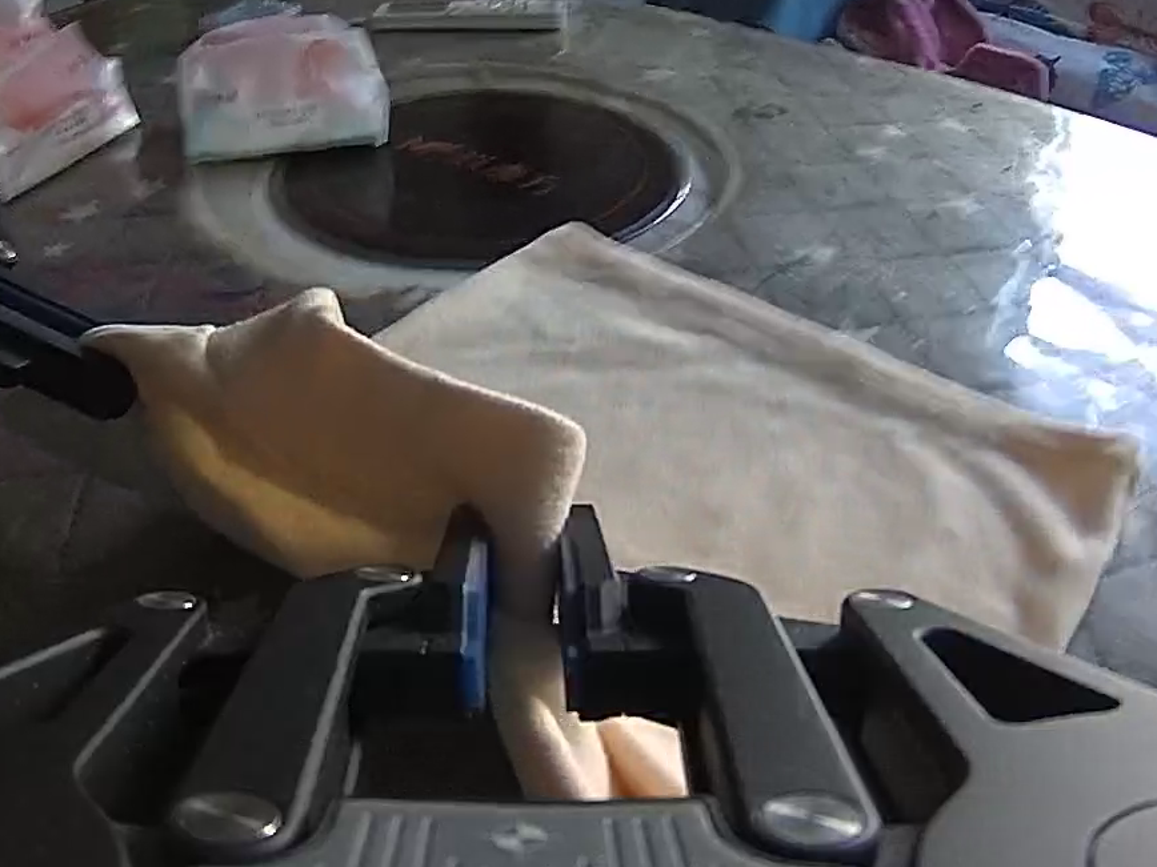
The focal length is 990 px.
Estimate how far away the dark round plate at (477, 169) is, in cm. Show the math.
Actual span ≈ 23.5 cm
Edge pixels: (281, 209), (669, 144)
Apparent span = √((669 − 281)² + (209 − 144)²) = 393 px
Distance = focal length × actual span ÷ apparent span = 990 × 23.5 ÷ 393 = 59.2 cm
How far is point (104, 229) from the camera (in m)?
0.513
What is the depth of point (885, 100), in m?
0.662
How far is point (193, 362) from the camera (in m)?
0.205
